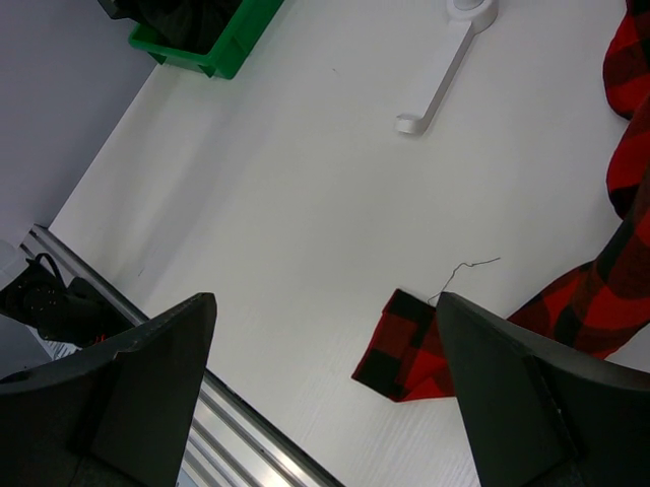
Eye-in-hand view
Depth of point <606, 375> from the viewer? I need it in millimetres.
roughly 69 millimetres
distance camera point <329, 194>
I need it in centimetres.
roughly 48.9 centimetres
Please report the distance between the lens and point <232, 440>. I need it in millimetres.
roughly 431 millimetres
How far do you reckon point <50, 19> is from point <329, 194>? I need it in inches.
roughly 22.6 inches
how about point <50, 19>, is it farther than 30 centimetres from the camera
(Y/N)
Y
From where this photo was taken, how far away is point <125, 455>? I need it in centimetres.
roughly 8.5 centimetres
